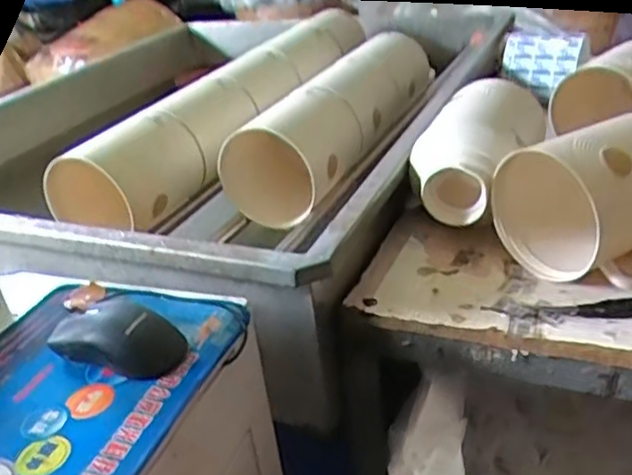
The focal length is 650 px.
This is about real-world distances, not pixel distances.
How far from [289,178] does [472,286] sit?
0.897 feet

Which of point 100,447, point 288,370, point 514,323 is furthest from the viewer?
point 288,370

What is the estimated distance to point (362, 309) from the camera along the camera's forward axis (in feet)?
2.174

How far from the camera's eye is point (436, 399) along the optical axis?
682mm

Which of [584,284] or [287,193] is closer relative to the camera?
[584,284]

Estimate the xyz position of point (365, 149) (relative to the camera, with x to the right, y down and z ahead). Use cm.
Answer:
(7.2, -12.8, 95.1)

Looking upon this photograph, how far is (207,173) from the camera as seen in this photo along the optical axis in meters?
0.941

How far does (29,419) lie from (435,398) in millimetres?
394

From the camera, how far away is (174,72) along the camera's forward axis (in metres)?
1.683

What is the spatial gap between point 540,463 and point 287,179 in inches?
19.21

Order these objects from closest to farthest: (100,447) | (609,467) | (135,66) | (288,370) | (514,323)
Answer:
(100,447) < (514,323) < (288,370) < (609,467) < (135,66)

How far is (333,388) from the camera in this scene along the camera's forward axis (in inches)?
27.73

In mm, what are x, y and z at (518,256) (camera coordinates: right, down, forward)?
(215, 20, 697)

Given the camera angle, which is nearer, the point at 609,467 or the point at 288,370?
the point at 288,370

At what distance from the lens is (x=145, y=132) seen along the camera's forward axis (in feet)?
2.794

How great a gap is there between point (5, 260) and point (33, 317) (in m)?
0.214

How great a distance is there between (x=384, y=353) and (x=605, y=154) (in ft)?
0.942

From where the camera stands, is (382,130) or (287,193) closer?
(287,193)

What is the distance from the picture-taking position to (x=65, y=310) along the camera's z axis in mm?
597

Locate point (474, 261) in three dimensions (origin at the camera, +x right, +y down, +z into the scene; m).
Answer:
(0.173, 0.026, 0.714)

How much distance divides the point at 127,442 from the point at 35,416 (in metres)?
0.085

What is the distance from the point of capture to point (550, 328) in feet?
1.953

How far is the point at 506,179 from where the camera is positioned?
72.0cm
